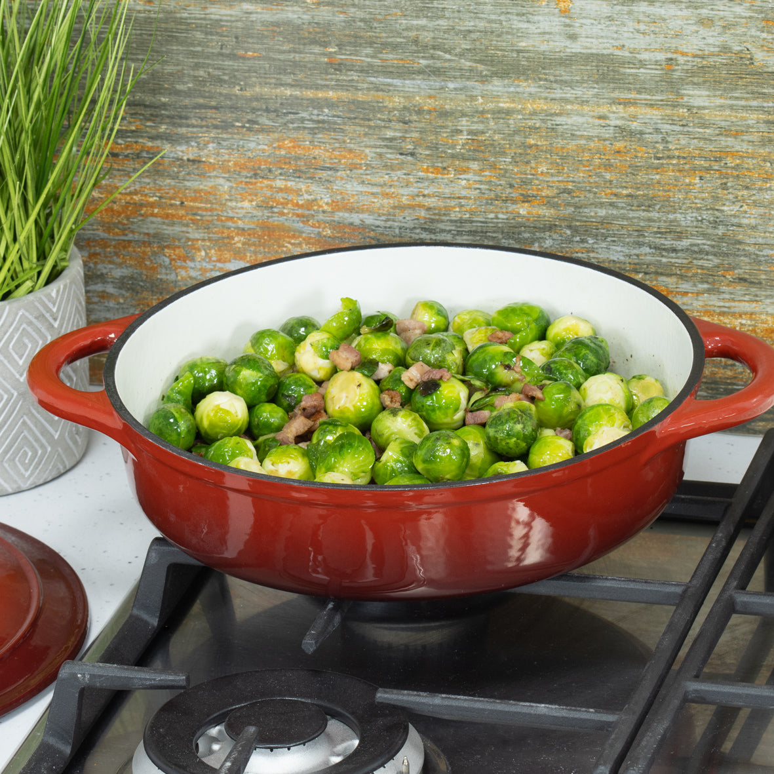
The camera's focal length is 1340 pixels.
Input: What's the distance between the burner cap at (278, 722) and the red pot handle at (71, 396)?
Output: about 0.182m
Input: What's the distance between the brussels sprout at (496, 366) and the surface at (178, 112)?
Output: about 0.259m
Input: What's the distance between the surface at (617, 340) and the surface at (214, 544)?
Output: about 0.268m
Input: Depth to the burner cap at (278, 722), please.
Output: about 0.547m
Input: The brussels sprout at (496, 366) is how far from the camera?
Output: about 0.713m
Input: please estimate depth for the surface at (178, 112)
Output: about 0.808m
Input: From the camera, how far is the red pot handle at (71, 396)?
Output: about 0.619m
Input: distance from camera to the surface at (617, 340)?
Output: about 0.738m
